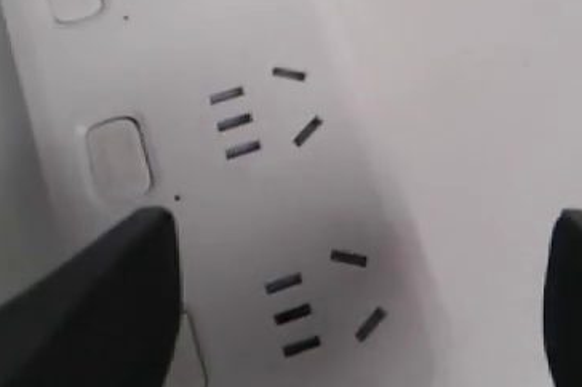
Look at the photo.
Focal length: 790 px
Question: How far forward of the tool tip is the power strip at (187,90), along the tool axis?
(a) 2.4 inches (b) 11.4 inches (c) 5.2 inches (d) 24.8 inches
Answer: (a) 2.4 inches

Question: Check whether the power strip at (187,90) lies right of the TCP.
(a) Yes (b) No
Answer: (b) No

